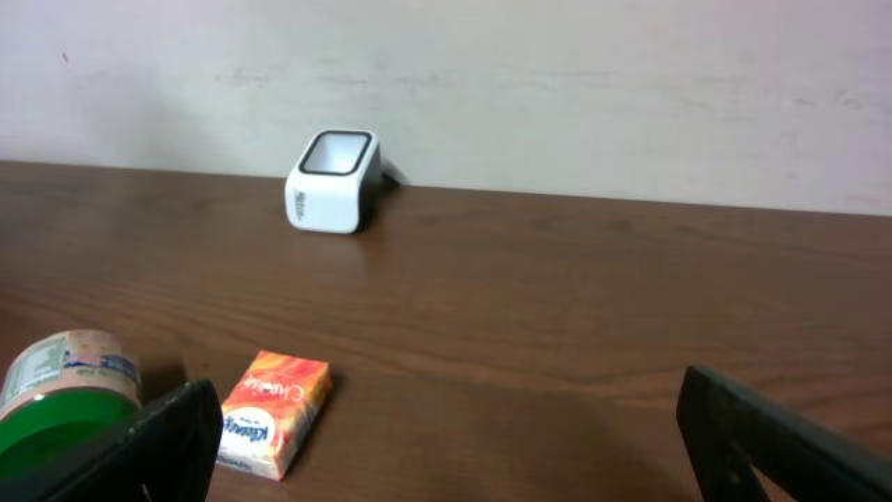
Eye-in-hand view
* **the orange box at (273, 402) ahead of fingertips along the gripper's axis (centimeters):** 13.7
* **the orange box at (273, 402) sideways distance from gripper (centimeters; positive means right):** -10.3
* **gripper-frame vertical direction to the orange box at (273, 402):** down
